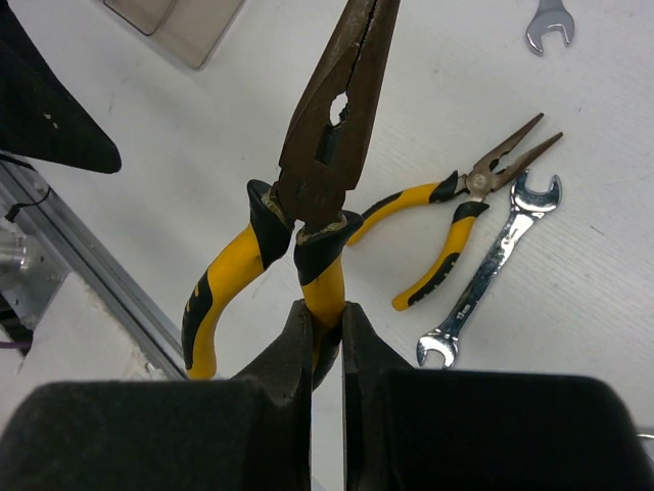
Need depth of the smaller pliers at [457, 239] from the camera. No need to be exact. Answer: ~27cm.
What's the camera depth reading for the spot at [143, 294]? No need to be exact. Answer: ~39cm.
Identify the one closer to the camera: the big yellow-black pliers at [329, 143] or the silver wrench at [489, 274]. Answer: The big yellow-black pliers.
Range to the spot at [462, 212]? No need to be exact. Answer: ~28cm.
